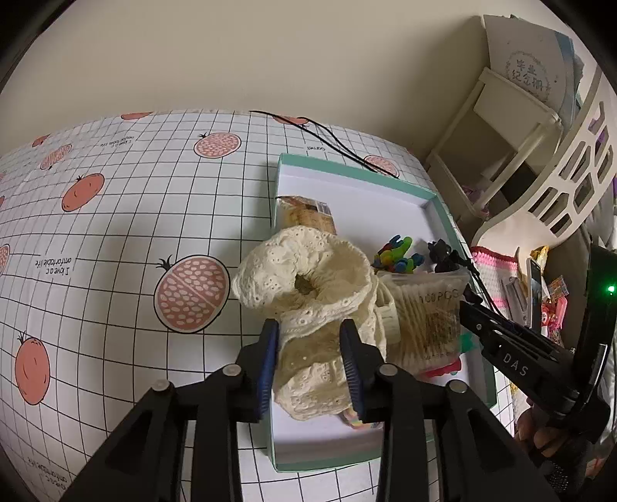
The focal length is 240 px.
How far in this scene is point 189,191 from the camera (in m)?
0.224

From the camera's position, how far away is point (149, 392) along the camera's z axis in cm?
6.0

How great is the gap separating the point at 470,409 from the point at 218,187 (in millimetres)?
272

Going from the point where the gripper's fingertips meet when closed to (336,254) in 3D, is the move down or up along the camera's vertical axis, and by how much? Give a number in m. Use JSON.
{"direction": "up", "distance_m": 0.042}

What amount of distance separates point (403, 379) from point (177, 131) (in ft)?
1.281

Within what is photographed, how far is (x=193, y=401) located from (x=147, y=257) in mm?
160

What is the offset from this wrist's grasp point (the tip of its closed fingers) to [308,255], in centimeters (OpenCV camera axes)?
(0.1, -4.1, 2.6)

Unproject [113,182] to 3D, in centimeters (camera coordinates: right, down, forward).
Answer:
(-23.5, -10.1, 20.2)

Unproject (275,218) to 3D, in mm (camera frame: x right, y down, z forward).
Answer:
(-27, -41, 200)

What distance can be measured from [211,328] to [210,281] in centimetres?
3.9

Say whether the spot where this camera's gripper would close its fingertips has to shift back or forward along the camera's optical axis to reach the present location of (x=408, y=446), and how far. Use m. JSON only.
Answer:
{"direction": "back", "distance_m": 0.087}

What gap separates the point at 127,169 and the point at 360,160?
1.120 ft

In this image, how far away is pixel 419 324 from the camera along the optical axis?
0.166m

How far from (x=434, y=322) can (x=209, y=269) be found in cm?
18.9

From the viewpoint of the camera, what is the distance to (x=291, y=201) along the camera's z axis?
200 millimetres

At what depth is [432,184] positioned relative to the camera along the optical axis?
15.28 inches

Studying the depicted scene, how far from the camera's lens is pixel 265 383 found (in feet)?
0.256

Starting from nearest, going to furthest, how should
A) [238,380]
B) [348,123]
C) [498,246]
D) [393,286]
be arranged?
[238,380]
[393,286]
[498,246]
[348,123]

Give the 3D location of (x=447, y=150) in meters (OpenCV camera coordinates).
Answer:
(0.347, -0.287, 0.462)

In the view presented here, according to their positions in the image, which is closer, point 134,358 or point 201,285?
point 134,358

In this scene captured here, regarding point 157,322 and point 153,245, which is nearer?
point 157,322

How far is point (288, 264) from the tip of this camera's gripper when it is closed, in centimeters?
4.0

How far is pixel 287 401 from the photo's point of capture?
0.380 feet

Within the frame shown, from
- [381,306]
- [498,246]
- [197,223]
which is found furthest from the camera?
[498,246]

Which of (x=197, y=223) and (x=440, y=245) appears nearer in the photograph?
(x=197, y=223)

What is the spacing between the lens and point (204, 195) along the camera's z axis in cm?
22.8

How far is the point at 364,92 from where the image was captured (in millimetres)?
363
